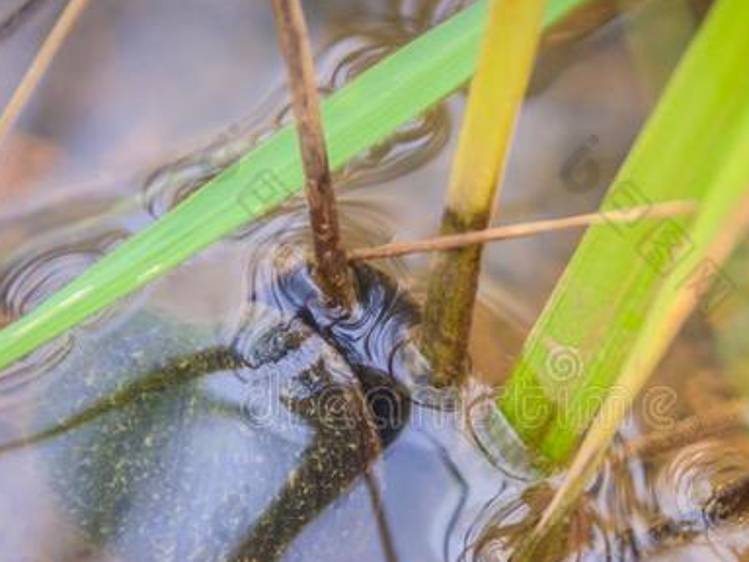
i need the depth for the plant stem seen at (699, 285)
36.3cm.
Depth estimate for the thin dry straw seen at (525, 229), please.
40.8cm.
What distance is point (363, 473) from the camera at?
50.7cm.
How far apart are the plant stem seen at (699, 285) and point (303, 504) in real space, point to point?
18.4cm.
How far does the thin dry straw seen at (525, 229) sit from point (73, 367)?
19.2cm.
How far away does point (299, 365) sit from the point where this was shot?
51.3cm.
How far off is point (73, 367) from whoever took this picture?
52.0cm.
